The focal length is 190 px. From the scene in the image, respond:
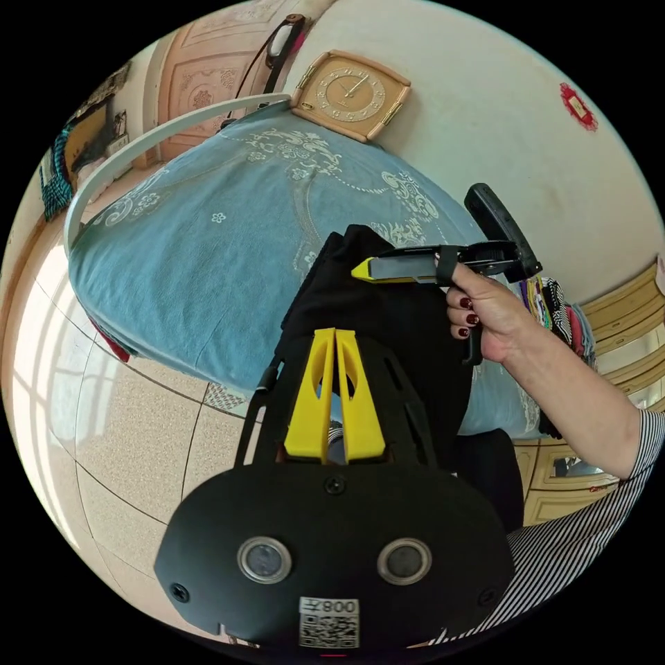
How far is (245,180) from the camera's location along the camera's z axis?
27.8cm

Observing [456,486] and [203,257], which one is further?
[203,257]

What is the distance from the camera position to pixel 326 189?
0.356 m

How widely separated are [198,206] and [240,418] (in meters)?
0.713

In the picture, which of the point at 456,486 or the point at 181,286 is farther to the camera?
the point at 181,286

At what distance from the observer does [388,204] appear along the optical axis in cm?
43.6

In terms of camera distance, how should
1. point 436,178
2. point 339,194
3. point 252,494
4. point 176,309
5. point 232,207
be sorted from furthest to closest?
point 436,178, point 339,194, point 232,207, point 176,309, point 252,494

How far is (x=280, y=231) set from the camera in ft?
0.908

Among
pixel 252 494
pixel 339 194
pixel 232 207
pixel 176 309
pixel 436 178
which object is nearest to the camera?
pixel 252 494

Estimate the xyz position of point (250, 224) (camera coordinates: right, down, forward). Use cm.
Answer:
(-13.5, -18.3, 25.9)

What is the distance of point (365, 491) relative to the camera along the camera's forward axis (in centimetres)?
4.5

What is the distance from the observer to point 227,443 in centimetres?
63.4

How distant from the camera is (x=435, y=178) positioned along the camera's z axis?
663 mm

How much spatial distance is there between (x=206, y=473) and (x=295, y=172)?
1038 mm

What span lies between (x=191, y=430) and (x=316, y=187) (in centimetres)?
89.9

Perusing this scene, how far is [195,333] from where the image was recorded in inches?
7.81

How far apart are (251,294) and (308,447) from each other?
0.724 ft

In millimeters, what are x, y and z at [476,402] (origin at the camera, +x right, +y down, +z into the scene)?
(333, 146, 374)

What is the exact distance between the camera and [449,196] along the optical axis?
696 millimetres

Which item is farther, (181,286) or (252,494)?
(181,286)

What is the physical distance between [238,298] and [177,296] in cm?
8.3

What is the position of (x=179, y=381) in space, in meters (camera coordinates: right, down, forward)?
(-0.622, 0.163, 0.612)

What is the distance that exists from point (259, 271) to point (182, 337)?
0.133 meters
